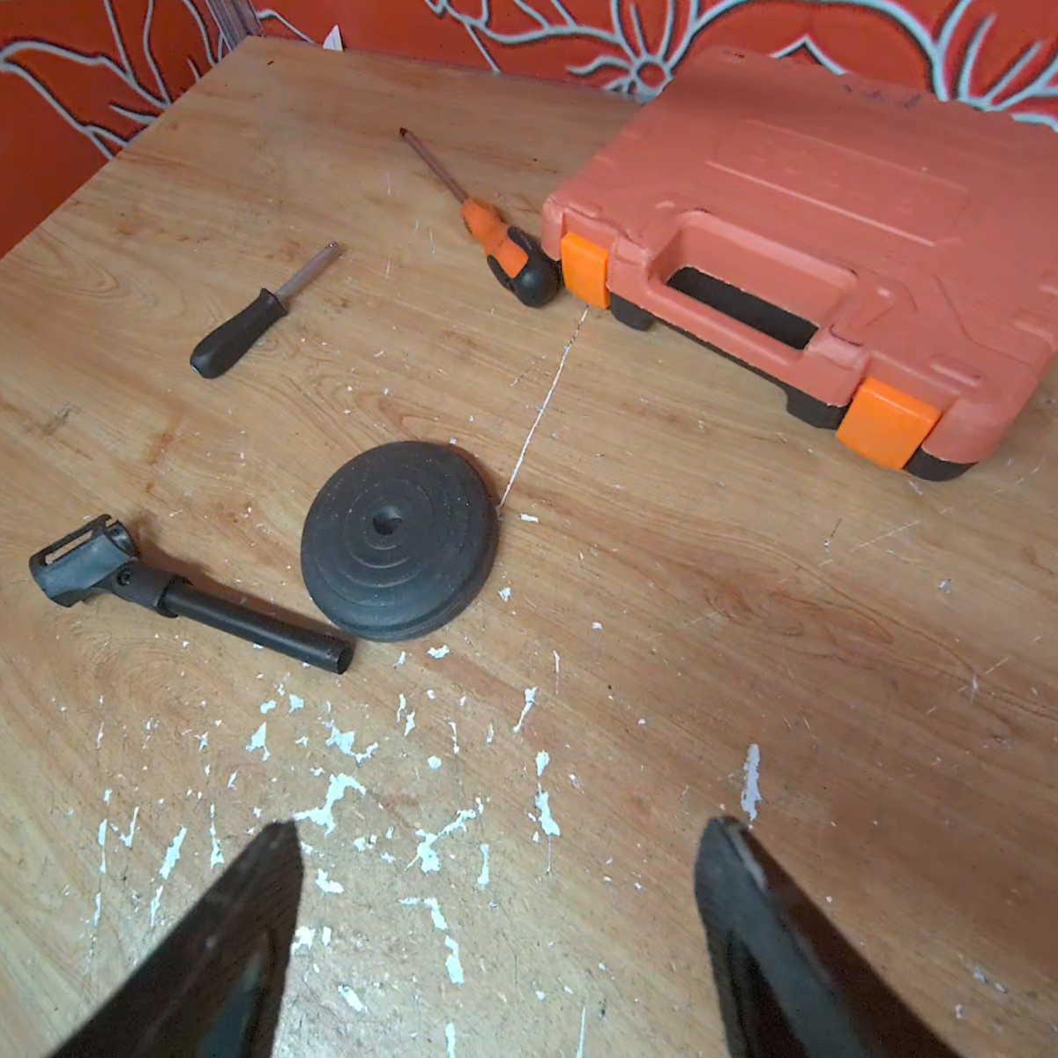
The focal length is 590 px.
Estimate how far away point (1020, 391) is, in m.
0.255
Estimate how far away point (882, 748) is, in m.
0.256
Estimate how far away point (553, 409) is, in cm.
36.8
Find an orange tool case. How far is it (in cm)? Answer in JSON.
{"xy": [882, 240], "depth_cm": 30.6}
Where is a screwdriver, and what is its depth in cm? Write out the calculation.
Position in the image: (235, 336)
Edges: (197, 371), (333, 242)
Span in pixels = sqrt((333 - 197)^2 + (371 - 242)^2) = 187 px
Physical span ≈ 13.8 cm
Depth = focal length * physical span / span in pixels = 590 * 13.8 / 187 = 43.5 cm
